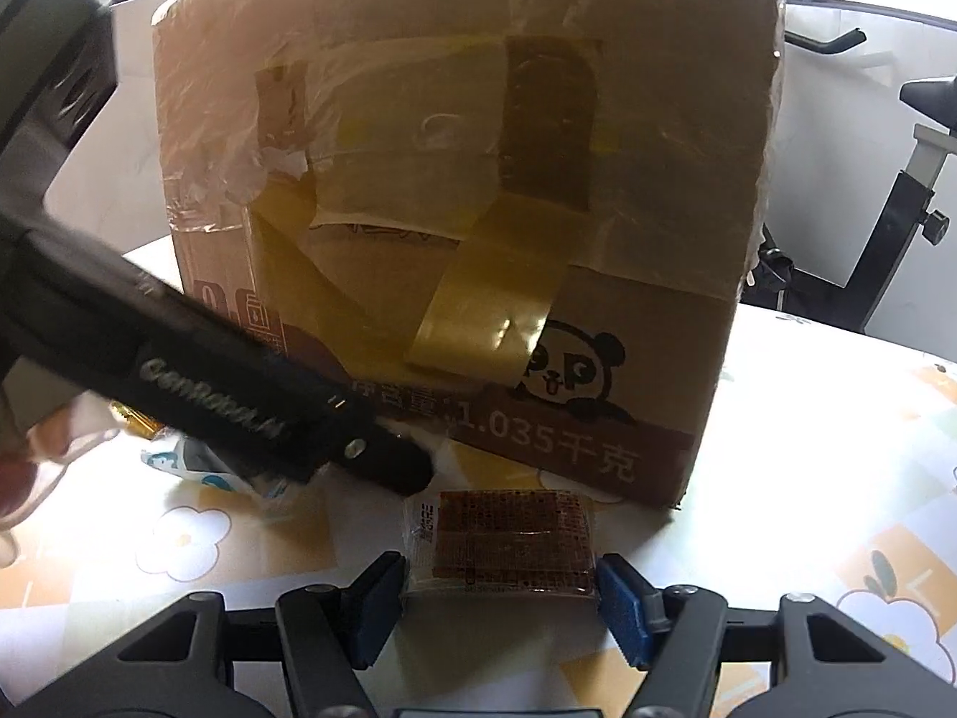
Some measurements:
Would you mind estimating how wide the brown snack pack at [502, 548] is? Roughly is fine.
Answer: Approximately 3 centimetres
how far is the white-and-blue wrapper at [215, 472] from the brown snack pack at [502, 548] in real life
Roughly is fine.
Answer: Approximately 12 centimetres
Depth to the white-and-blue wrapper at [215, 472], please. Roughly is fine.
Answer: Approximately 19 centimetres
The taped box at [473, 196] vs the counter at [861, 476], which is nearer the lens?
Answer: The taped box
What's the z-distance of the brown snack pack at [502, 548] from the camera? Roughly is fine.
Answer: Approximately 14 centimetres
